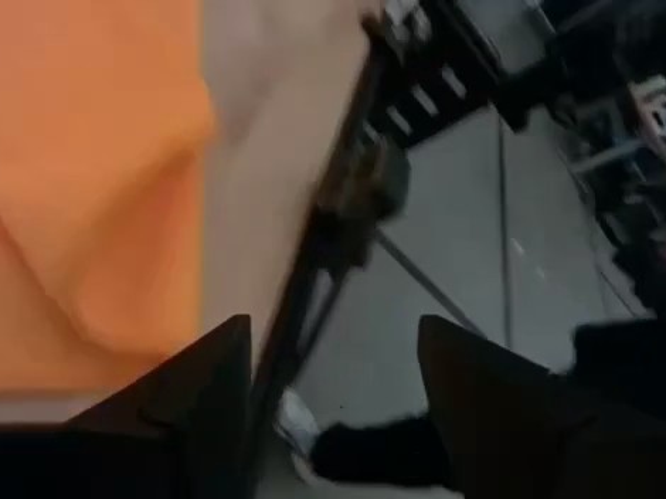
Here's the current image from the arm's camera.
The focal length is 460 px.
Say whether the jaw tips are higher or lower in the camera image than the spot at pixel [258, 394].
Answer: higher
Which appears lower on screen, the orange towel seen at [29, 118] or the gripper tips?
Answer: the gripper tips
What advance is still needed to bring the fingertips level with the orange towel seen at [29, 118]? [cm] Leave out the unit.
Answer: 5.9
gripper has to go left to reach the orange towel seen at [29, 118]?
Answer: yep
